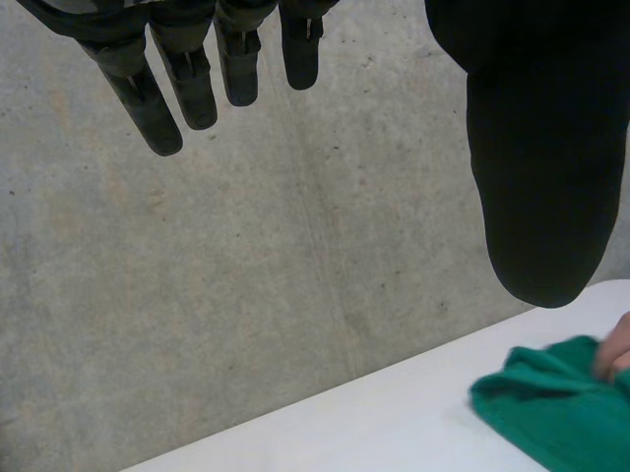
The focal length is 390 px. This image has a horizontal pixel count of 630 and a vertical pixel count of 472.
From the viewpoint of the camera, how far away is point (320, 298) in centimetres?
70.4

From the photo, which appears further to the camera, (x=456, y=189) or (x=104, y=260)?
(x=456, y=189)

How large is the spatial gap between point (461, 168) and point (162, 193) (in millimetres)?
566

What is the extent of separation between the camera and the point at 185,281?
25.33 inches

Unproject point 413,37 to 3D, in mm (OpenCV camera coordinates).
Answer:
(189, -390, 741)

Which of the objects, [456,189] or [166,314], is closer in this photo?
[166,314]

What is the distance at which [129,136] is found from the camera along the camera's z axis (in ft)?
2.024

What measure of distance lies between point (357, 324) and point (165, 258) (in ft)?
1.182

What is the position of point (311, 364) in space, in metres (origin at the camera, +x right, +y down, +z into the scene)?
(-0.008, 0.228, 0.701)

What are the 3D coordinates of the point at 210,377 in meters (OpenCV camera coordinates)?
(-0.180, 0.235, 0.656)

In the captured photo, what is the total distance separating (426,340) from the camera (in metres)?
0.761

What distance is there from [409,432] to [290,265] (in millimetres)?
321

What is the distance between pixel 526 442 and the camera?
18.05 inches

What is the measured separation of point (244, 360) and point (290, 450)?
0.170 metres

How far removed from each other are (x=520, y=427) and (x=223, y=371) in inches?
17.78

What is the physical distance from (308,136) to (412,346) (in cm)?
44.8

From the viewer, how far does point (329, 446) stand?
55.2 cm

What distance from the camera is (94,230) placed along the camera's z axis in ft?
1.993

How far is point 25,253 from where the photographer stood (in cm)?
58.4

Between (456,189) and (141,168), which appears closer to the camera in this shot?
(141,168)

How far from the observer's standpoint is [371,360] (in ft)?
2.398
